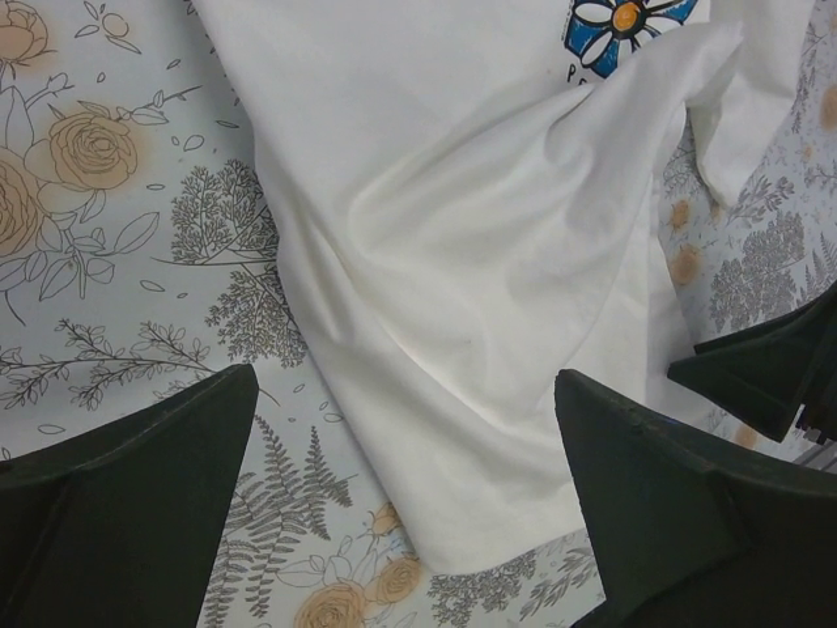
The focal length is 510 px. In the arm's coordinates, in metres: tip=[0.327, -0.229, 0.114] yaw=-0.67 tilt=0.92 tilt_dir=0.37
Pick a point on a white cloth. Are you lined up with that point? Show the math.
White cloth: at (463, 196)
Where the gripper would land, going straight down: (291, 337)
Error right in the picture ≈ 0.084 m
Error up in the picture ≈ 0.064 m
Picture right, in the arm's axes = (cos(yaw), sin(yaw)) = (cos(-0.67), sin(-0.67)) = (0.784, -0.621)
Picture up, in the arm's axes = (-sin(yaw), cos(yaw)) = (0.621, 0.784)
Move = error right × picture right + error up × picture up = 0.084 × (0.784, -0.621) + 0.064 × (0.621, 0.784) = (0.106, -0.002) m
New position = tip + move = (0.327, -0.229) + (0.106, -0.002) = (0.433, -0.231) m
Distance to move = √(0.106² + (-0.002)²) = 0.106 m
Lined up (within 0.02 m)? 0.106 ≥ 0.02, so no
